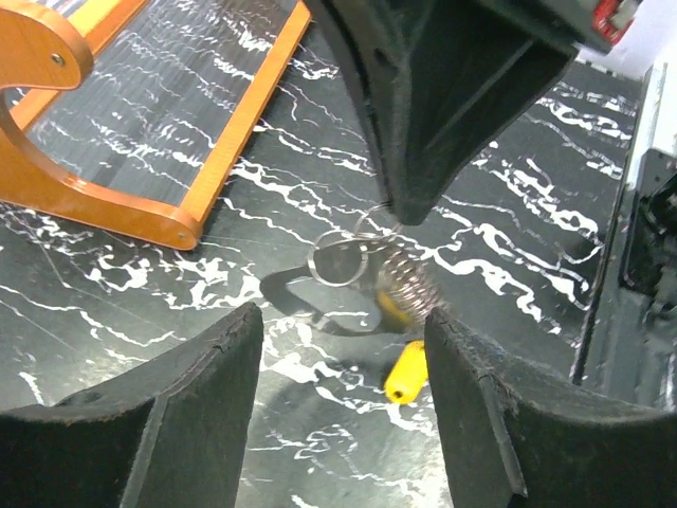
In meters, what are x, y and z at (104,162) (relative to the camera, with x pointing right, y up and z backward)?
(-0.198, 0.077, -0.389)

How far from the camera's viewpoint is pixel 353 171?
0.420 metres

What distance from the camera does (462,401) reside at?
10.0cm

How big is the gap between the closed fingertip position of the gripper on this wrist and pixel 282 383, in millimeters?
177

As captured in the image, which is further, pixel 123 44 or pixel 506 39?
pixel 123 44

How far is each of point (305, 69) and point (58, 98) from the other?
0.237 meters

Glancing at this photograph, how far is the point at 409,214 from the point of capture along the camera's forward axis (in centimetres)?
17.1

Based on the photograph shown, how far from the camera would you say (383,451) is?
29.1cm

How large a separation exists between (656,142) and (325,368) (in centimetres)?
45.8

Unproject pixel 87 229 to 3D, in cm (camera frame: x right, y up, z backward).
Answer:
(-19.2, 1.9, -35.3)

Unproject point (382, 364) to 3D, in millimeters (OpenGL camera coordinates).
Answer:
(31, -78, -323)

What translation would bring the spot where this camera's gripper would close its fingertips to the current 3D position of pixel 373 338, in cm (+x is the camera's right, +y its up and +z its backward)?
(2.5, -4.2, -18.4)

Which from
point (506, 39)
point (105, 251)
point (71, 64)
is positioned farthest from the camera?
point (105, 251)

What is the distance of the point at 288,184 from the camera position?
1.318ft

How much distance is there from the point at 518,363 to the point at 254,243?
0.291m

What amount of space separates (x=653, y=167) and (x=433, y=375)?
468mm

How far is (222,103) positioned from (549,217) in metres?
0.329

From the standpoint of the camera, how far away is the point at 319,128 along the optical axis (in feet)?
1.458

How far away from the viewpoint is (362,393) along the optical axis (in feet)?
1.019

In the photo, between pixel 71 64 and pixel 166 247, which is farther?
pixel 166 247

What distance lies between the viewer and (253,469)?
27.7 cm

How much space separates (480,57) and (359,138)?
31.8 centimetres

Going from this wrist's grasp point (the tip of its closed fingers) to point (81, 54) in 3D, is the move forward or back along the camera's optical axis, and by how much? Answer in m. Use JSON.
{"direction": "forward", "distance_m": 0.076}

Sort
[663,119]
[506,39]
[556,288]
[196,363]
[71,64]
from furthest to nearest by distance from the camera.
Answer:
[663,119] → [556,288] → [71,64] → [506,39] → [196,363]

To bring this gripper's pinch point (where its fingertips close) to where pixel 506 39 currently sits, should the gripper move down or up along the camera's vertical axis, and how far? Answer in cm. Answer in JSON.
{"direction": "up", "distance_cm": 7.9}

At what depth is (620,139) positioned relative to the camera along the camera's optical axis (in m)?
0.497
